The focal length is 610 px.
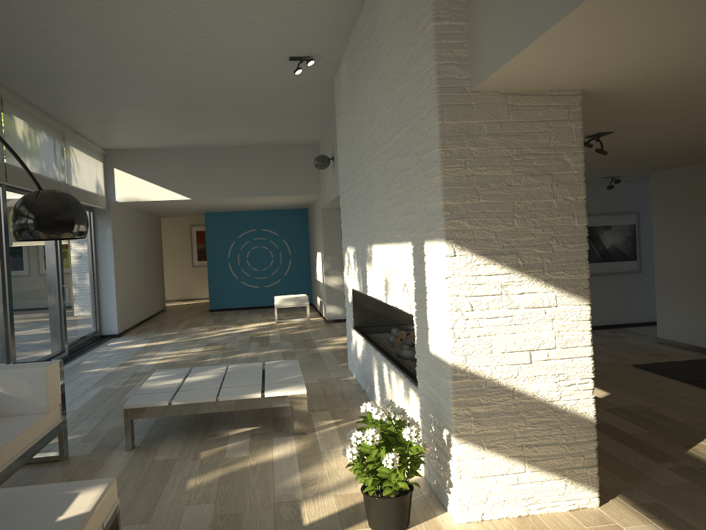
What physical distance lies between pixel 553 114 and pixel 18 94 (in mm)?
5780

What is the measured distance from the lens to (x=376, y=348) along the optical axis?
4.72 meters

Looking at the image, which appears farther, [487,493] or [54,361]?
[54,361]

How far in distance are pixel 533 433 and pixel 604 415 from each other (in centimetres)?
181

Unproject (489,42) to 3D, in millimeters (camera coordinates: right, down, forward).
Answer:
(560, -878, 2503)

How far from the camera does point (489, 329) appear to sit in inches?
110

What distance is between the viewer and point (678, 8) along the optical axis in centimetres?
186

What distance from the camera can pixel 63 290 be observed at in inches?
314

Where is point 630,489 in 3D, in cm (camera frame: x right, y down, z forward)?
(138, 116, 305)

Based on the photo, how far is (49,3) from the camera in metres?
4.20

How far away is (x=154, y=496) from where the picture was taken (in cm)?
327

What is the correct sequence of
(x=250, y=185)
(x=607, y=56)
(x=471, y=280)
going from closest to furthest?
(x=607, y=56) < (x=471, y=280) < (x=250, y=185)

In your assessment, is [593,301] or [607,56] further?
[593,301]

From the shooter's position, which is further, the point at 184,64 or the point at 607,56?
the point at 184,64

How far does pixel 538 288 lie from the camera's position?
9.25ft

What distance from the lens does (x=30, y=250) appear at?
704cm

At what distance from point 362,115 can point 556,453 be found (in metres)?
2.90

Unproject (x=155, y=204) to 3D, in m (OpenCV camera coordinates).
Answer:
(-3.48, -0.92, 10.77)

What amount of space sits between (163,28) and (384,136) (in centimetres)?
212

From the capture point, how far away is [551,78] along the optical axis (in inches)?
103

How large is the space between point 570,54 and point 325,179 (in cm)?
727

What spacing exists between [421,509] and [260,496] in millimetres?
856

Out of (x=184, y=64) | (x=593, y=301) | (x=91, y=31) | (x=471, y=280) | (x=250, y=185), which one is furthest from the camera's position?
(x=250, y=185)
